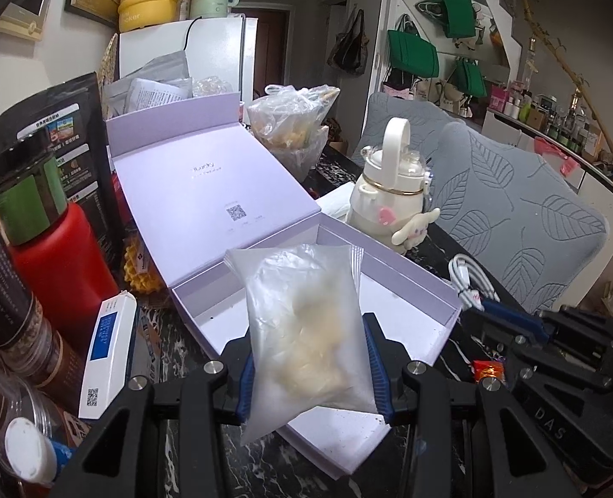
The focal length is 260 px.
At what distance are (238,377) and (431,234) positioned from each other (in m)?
0.45

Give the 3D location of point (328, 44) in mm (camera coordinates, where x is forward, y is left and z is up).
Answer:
(2175, -227, 2213)

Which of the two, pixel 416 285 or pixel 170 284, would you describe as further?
pixel 416 285

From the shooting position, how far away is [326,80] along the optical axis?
2.38 m

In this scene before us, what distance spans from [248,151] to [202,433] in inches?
14.64

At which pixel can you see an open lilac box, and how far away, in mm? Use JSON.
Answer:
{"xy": [410, 277], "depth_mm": 292}

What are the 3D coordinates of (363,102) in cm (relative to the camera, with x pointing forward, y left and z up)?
(186.0, -45.9, 120.9)

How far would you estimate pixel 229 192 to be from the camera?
309mm

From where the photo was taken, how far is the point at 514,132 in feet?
3.54

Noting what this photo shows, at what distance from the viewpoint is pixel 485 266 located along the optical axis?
0.44 meters

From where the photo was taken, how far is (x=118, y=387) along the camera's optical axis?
0.13 meters

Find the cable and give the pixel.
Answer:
[466, 277]

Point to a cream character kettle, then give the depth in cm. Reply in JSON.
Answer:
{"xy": [391, 201], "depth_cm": 28.8}

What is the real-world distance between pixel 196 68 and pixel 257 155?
66.6 cm

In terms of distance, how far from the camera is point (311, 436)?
18.0 centimetres

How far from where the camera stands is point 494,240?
42.7 cm

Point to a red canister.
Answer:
[59,269]

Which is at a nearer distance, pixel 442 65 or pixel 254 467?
pixel 254 467

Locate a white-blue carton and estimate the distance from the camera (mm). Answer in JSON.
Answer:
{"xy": [107, 353], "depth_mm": 140}

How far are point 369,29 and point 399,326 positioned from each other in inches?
87.40

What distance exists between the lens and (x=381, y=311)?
0.29 meters

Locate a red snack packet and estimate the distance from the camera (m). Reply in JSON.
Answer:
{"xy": [487, 370], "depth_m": 0.199}

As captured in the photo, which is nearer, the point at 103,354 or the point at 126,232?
the point at 103,354
